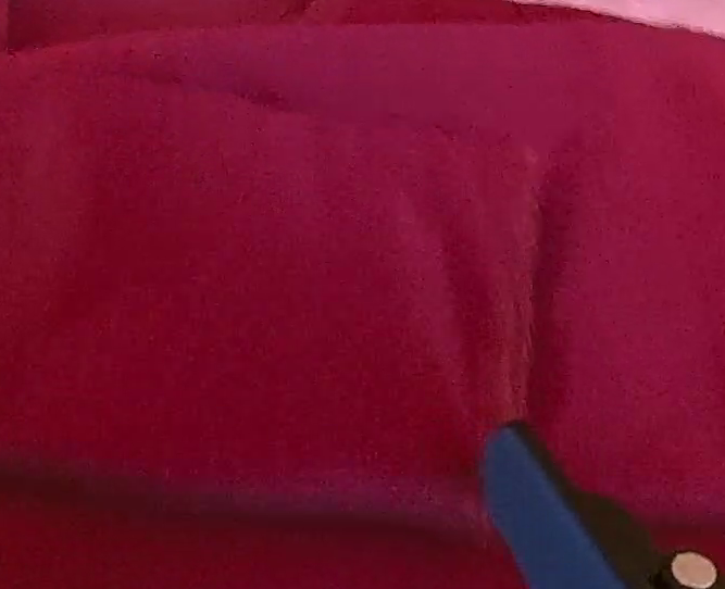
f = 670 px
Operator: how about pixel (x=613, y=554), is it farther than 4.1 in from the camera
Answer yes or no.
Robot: No
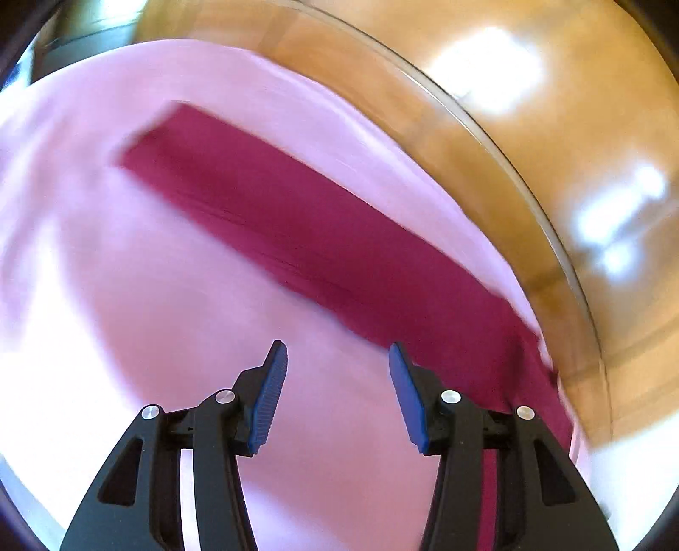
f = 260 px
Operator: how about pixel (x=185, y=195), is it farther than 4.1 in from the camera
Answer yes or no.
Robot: Yes
